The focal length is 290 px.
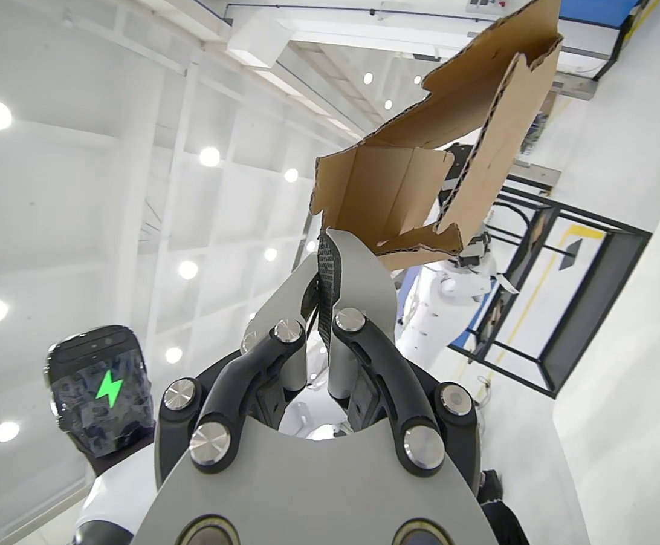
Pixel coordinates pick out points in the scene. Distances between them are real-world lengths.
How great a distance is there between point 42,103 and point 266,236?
2983 millimetres

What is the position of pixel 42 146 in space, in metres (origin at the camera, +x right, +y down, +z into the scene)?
(-2.648, -1.144, 2.432)

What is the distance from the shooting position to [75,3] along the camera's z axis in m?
2.173

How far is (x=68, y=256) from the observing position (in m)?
2.903

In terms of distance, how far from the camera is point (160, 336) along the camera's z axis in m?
3.943

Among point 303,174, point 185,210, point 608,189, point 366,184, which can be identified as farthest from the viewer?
point 303,174

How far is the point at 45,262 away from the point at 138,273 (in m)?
0.864

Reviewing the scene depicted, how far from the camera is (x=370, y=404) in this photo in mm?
83

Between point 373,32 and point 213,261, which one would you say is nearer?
point 373,32

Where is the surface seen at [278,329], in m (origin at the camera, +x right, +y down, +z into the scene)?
(-0.017, 0.017, 0.088)

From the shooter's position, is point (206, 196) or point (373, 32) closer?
point (373, 32)

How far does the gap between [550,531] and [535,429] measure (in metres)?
0.608

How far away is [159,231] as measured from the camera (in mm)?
3453

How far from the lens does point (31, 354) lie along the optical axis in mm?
2971

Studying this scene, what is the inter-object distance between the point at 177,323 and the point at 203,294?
1.625 ft

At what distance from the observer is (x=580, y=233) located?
1891 millimetres

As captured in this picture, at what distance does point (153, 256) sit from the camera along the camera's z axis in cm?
352.5

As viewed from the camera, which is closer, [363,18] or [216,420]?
[216,420]

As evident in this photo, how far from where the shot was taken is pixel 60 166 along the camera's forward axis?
8.488ft

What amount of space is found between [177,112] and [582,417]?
4025 mm

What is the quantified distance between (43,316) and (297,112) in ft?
13.312

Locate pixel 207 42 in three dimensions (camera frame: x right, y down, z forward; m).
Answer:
(-1.433, -2.613, 3.019)

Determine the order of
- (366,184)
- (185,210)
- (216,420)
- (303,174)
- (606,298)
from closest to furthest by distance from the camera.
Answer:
(216,420) → (366,184) → (606,298) → (185,210) → (303,174)
